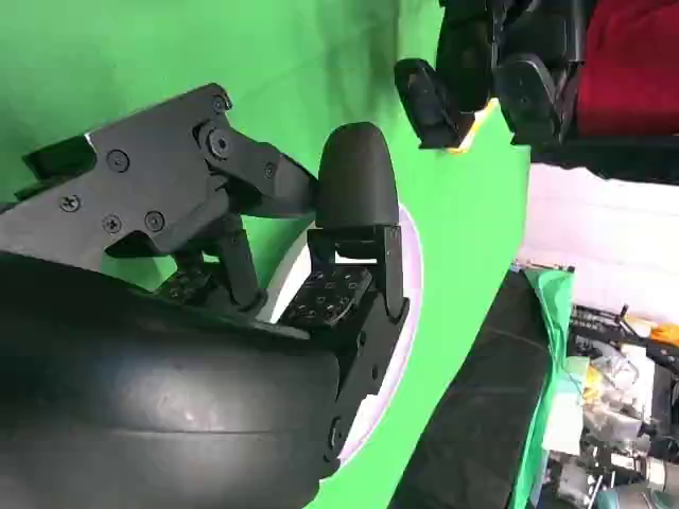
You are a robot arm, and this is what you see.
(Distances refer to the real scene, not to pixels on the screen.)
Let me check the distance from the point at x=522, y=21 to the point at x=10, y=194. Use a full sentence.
Taking depth into account, the point at x=522, y=21 and the point at x=10, y=194 are 211 millimeters apart.
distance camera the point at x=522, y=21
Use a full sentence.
From the lens, the point at x=522, y=21 is about 189 millimeters away.
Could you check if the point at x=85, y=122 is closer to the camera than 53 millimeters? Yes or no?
No.
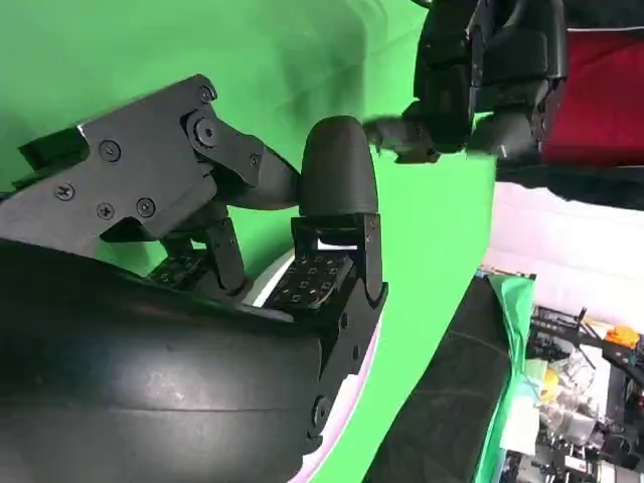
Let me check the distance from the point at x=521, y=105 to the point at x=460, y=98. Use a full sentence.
Taking depth into account, the point at x=521, y=105 and the point at x=460, y=98 are 33 millimeters apart.
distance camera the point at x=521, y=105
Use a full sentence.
From the lens, the point at x=521, y=105 is about 185 millimeters away.
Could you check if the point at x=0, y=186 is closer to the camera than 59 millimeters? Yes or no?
No.
